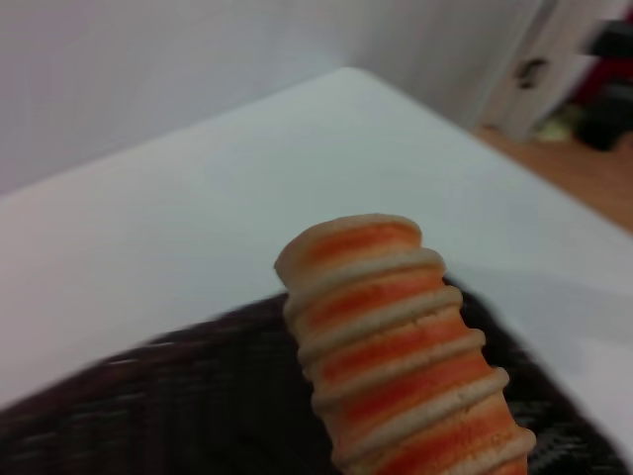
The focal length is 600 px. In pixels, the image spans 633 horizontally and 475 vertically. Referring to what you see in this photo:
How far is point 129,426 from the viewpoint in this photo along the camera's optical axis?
0.33m

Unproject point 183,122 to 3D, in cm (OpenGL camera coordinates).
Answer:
(-11.9, 11.1, -56.8)

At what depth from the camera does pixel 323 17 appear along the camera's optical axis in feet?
2.05

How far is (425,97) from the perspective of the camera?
961 millimetres

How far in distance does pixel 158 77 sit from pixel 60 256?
0.573ft

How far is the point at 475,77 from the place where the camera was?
1071mm

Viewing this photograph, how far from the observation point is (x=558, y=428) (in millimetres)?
374

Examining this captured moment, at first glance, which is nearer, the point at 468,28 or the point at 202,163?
the point at 202,163

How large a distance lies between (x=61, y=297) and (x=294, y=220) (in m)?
0.20

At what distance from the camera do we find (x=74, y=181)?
48.5 cm

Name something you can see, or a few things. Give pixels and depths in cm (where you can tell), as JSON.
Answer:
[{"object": "basket", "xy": [179, 406], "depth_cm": 34.0}, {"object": "ridged bread", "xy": [396, 355]}]

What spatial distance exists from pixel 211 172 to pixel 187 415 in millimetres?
254

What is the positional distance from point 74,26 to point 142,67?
0.258 ft

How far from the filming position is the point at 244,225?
0.50 meters

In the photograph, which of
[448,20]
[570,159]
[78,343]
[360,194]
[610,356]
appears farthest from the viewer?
[570,159]

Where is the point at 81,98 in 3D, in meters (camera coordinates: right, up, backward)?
(-0.171, 0.107, -0.457)

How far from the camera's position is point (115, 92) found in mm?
481

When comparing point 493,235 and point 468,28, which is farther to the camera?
point 468,28
